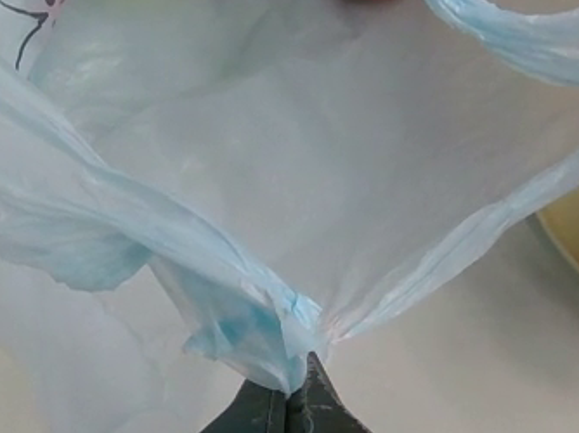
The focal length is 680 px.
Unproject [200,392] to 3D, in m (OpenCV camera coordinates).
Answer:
(-0.044, 0.088, 0.326)

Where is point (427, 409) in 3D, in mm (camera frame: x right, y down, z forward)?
(72, 101, 336)

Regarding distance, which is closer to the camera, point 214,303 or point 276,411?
point 276,411

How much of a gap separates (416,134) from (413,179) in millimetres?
29

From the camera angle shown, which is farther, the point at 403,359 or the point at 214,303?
the point at 403,359

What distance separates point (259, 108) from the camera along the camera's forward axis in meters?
0.38

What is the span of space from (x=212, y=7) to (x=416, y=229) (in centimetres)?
17.5

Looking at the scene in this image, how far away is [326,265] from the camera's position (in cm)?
35.3

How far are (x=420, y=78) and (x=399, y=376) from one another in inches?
6.91

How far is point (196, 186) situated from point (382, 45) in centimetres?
14.1

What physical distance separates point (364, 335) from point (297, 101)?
138 mm

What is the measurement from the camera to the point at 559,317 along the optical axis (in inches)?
14.22

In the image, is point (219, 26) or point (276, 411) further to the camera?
point (219, 26)

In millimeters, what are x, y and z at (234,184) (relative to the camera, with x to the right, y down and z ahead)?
(-29, -17, 364)

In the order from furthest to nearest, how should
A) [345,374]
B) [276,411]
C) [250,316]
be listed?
[345,374]
[250,316]
[276,411]

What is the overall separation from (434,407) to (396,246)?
0.09 metres

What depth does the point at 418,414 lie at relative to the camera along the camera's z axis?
1.100 ft

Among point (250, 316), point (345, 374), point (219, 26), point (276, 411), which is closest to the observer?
point (276, 411)

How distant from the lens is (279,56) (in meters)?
0.39

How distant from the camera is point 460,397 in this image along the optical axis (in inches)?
13.40

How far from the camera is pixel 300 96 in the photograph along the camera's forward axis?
0.39 meters

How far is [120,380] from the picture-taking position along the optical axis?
0.32 m

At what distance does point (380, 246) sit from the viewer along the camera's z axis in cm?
35.7
